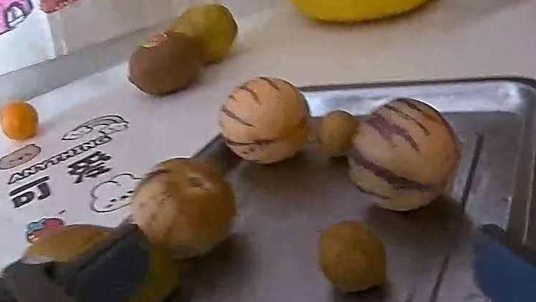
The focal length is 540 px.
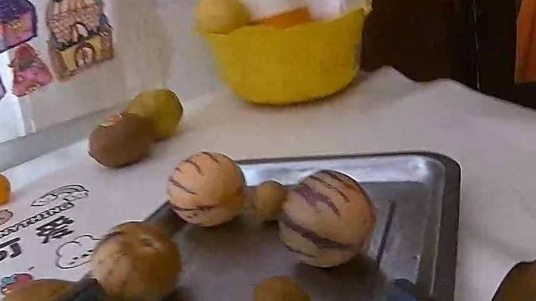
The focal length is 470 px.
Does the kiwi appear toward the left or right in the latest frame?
left
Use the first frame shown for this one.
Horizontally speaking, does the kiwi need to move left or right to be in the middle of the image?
right
